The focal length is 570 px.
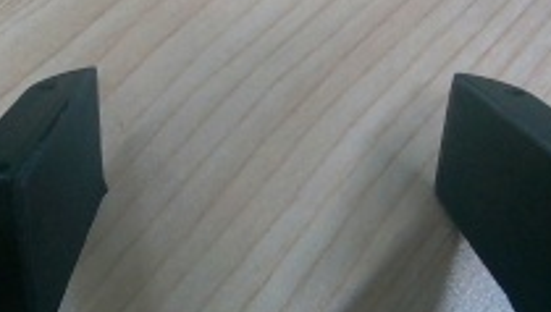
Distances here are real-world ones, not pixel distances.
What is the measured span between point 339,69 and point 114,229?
58 mm

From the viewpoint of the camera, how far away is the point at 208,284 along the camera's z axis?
10.5 centimetres

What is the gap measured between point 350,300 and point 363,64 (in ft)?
0.16

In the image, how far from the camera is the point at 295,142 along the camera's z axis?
0.12 meters

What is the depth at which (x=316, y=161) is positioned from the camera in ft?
0.38

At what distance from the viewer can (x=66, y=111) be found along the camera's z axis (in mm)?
79

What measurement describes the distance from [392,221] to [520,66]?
0.05m

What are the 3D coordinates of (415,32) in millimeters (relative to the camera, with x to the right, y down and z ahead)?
(32, -28, 130)

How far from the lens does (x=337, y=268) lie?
108 millimetres

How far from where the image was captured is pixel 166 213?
10.9 cm

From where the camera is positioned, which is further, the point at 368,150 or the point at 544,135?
the point at 368,150

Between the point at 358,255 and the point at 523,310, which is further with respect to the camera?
the point at 358,255

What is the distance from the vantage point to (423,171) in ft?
0.39

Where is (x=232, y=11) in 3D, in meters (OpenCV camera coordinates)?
(-0.010, -0.033, 0.128)

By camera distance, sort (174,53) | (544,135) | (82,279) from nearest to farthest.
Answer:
1. (544,135)
2. (82,279)
3. (174,53)

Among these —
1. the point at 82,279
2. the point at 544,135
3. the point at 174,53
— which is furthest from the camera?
the point at 174,53

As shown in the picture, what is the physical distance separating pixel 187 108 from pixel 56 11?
0.04 metres

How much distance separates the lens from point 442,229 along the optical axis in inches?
4.46

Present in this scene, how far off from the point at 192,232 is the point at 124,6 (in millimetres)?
55

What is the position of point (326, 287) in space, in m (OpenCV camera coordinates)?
(0.009, 0.023, 0.107)

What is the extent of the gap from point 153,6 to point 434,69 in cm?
6.4

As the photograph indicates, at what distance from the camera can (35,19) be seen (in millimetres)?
123
